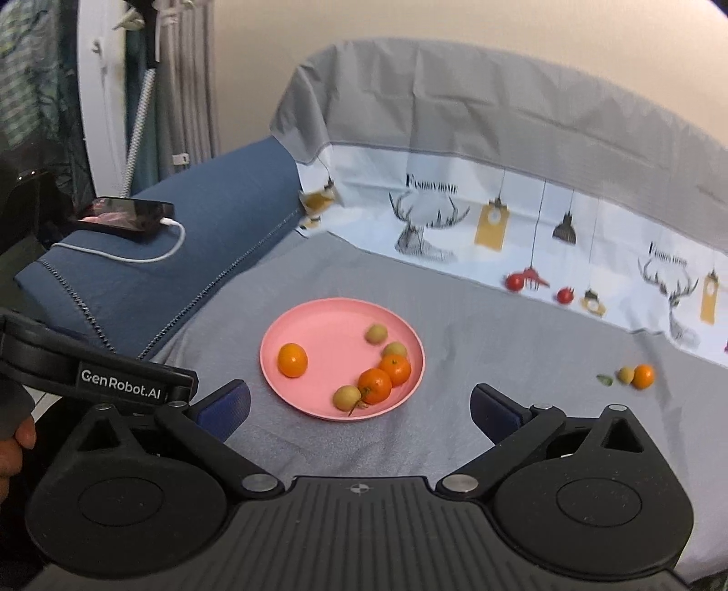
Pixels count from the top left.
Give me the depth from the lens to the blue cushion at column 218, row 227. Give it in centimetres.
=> 47 centimetres
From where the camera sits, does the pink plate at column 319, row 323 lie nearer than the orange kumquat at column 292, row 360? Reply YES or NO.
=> NO
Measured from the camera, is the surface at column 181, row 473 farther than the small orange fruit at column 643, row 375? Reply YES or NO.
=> NO
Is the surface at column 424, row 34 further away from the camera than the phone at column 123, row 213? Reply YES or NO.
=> YES
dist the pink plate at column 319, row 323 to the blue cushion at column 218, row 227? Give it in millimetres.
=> 208 millimetres
